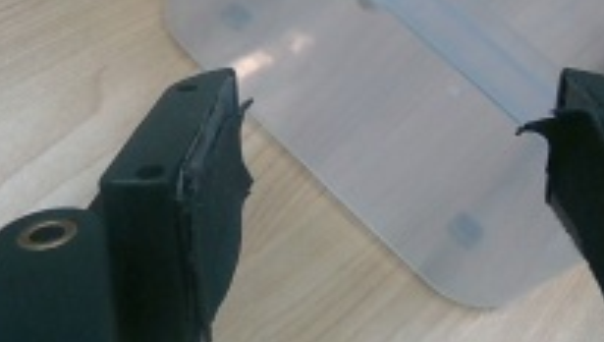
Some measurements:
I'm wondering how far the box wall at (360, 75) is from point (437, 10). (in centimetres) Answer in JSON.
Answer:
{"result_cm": 4.2}
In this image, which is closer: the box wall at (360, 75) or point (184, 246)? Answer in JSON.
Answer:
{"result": "point (184, 246)"}
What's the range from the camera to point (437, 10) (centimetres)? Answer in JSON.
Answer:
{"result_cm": 13.8}
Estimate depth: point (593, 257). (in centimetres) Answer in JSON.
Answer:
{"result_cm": 9.4}
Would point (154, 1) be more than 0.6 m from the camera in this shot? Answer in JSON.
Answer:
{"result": false}
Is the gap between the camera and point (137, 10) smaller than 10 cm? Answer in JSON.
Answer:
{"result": false}
